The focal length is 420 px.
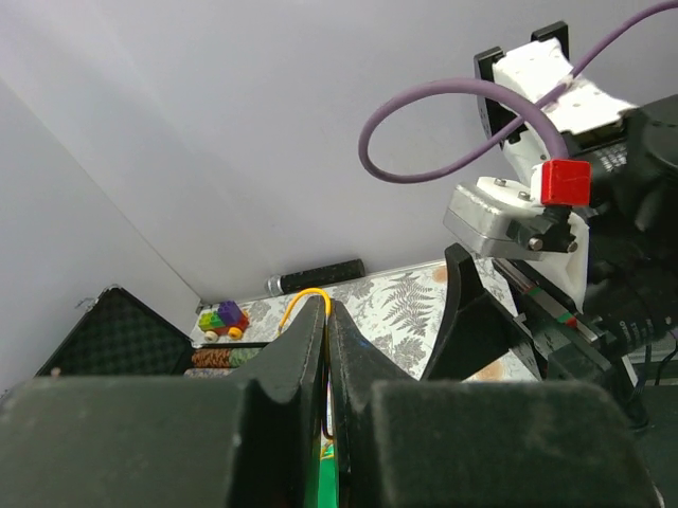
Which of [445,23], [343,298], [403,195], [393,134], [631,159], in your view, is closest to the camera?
[631,159]

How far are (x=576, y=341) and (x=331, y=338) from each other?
14.7 cm

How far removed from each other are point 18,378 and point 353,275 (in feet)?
1.964

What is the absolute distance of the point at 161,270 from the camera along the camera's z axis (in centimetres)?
94.1

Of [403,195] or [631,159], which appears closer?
[631,159]

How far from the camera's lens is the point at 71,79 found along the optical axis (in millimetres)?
682

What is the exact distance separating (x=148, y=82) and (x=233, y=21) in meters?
0.184

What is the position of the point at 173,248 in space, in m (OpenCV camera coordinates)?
(-0.353, -0.022, 0.929)

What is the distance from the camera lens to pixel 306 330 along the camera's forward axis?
107 mm

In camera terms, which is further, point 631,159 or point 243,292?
point 243,292

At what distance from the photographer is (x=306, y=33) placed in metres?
0.586

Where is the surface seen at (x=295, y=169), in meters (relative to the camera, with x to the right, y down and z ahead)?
(-0.064, -0.159, 0.749)

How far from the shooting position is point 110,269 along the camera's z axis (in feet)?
2.701

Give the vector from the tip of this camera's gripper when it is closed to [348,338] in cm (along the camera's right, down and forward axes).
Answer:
(0.6, 0.2, -4.8)

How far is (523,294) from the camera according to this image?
227 mm

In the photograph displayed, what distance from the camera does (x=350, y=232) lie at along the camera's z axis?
832 mm

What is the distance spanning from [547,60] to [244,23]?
410 mm

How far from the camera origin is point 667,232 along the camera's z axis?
7.94 inches

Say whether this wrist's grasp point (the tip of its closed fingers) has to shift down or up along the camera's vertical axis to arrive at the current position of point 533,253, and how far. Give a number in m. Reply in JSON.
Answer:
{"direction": "up", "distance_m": 0.020}

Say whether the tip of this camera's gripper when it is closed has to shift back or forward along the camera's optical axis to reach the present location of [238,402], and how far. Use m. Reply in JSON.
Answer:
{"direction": "back", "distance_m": 0.117}

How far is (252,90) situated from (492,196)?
555 mm

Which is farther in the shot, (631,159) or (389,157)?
(389,157)

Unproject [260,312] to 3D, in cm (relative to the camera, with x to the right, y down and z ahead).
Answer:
(-15.4, 11.9, 90.6)

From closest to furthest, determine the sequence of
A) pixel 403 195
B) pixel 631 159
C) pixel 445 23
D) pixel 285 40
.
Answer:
pixel 631 159
pixel 445 23
pixel 285 40
pixel 403 195

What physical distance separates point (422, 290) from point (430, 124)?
0.291 m

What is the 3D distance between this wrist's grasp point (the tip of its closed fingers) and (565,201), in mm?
117

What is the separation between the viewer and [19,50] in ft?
2.156
